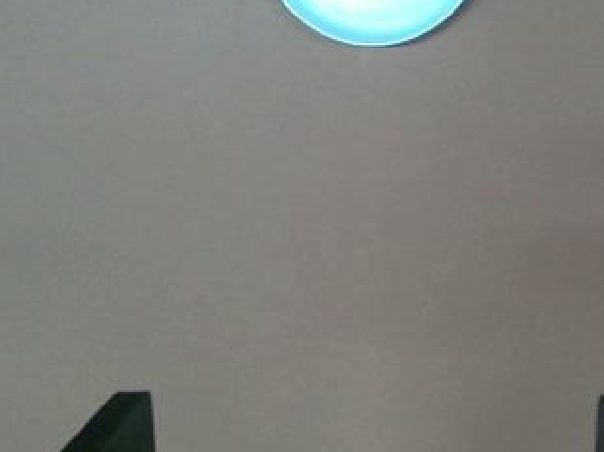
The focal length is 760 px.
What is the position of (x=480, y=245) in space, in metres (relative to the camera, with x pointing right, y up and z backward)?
(0.153, -0.017, -0.635)

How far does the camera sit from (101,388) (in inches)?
29.58

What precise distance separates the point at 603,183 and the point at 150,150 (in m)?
0.39

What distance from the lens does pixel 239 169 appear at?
670 millimetres

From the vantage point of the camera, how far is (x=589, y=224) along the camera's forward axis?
0.61 meters

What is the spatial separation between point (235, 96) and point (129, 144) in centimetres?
10.7

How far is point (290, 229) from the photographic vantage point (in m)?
0.67

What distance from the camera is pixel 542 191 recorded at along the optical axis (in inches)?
24.08

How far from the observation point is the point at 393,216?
2.123 ft

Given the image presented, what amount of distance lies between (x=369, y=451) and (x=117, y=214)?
1.023ft

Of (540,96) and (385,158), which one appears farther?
(385,158)

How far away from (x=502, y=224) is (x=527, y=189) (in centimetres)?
3.7

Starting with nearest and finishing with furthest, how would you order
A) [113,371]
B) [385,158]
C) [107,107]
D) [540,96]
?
[540,96], [385,158], [107,107], [113,371]

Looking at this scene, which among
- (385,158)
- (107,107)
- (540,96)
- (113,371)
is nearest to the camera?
(540,96)

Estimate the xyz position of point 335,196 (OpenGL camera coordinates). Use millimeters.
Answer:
(30, 26, -656)

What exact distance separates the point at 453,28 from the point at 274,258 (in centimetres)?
25.4

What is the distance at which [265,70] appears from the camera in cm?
64.5

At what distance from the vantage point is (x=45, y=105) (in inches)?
27.50

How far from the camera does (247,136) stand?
2.170ft

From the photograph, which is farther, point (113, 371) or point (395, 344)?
point (113, 371)

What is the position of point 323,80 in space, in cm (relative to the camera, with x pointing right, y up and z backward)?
(1.8, 12.3, -63.4)

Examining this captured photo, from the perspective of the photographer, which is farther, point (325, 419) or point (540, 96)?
point (325, 419)

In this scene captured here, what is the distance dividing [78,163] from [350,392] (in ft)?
1.04
